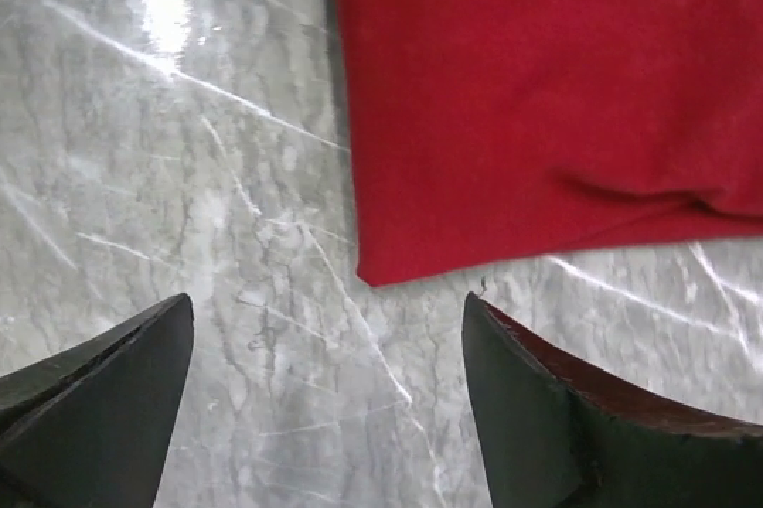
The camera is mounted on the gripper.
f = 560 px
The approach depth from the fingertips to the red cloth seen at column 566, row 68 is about 11cm.
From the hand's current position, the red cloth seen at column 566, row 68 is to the right.
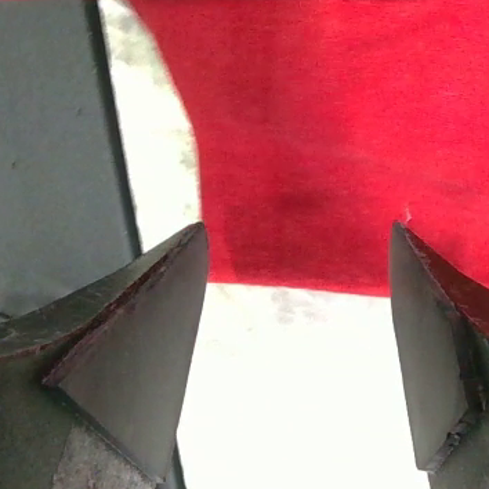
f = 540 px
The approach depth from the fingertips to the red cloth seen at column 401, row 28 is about 4cm.
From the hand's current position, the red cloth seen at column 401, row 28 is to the right.
